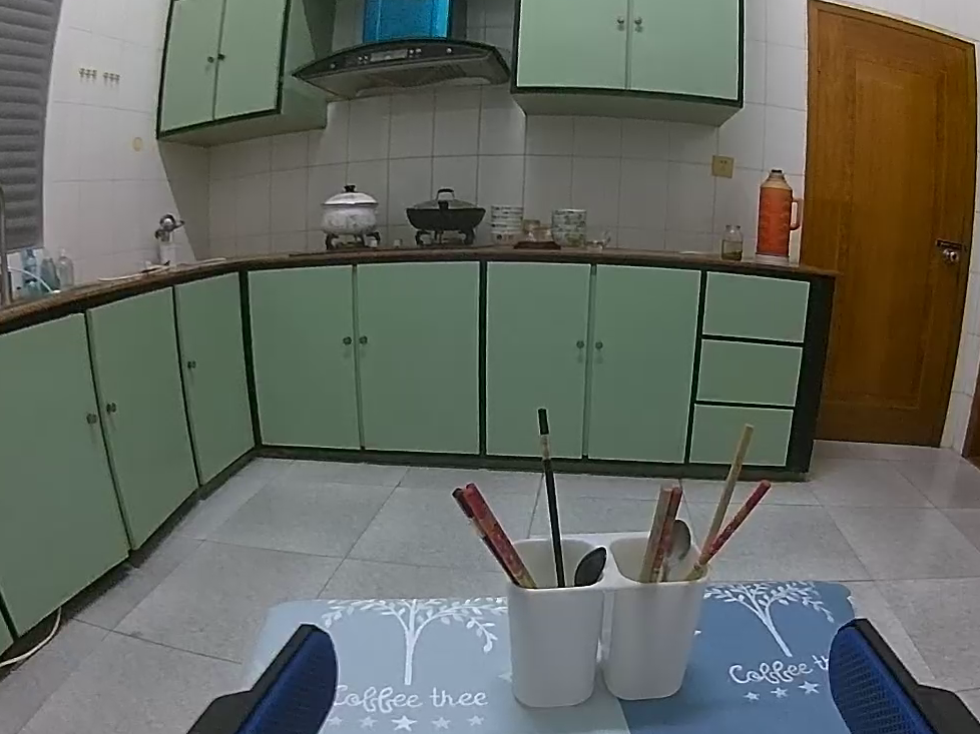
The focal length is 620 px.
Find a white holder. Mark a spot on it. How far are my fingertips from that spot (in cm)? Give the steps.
Where the fingertips would meet: pixel (579, 609), depth ≈ 13.1 cm
White holder: pixel (557, 625), depth ≈ 42.7 cm
Forward = object depth − fingertip depth = 42.7 − 13.1 = 29.6 cm
Right of the fingertips ≈ -1.6 cm
Down from the fingertips ≈ 9.1 cm
Total distance = √(forward² + right² + down²) = √(29.6² + (-1.6)² + 9.1²) = 31.0 cm
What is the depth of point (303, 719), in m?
0.10
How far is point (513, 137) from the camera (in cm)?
228.2
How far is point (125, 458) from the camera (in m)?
1.38
